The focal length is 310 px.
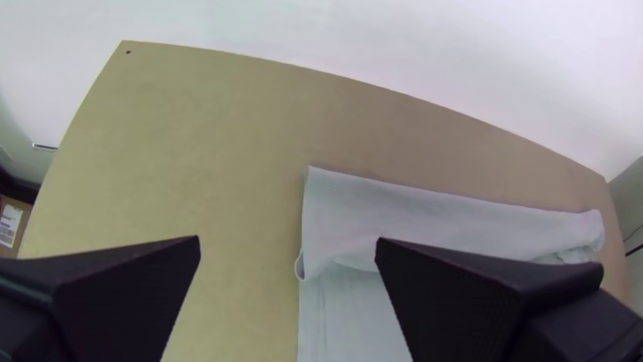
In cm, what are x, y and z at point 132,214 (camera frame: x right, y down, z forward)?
(-17.5, 3.4, 24.5)

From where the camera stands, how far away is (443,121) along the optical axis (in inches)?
17.21

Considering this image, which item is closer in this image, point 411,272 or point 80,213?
point 411,272

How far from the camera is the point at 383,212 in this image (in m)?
0.328

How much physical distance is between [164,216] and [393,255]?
0.231 meters

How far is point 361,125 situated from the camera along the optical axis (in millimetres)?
380

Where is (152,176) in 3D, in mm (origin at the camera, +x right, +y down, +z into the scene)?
(-165, -3, 269)

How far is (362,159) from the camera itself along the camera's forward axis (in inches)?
13.91

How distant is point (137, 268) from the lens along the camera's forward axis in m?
0.061

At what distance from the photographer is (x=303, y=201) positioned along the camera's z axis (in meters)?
0.307

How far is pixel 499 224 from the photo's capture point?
0.365 metres

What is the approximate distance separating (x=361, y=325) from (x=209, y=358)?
14.0 centimetres

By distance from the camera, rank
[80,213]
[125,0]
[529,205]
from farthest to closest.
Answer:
[529,205] → [125,0] → [80,213]

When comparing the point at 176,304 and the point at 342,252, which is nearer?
the point at 176,304

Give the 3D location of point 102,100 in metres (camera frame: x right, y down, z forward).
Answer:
(-0.259, -0.094, 0.286)

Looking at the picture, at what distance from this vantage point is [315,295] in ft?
0.872

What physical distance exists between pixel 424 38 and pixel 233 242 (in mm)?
359

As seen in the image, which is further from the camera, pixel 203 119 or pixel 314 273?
pixel 203 119

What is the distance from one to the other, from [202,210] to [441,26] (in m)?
0.377

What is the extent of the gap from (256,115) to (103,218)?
20.1 centimetres

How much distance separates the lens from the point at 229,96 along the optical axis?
340 millimetres

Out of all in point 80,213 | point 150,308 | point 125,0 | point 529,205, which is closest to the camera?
point 150,308
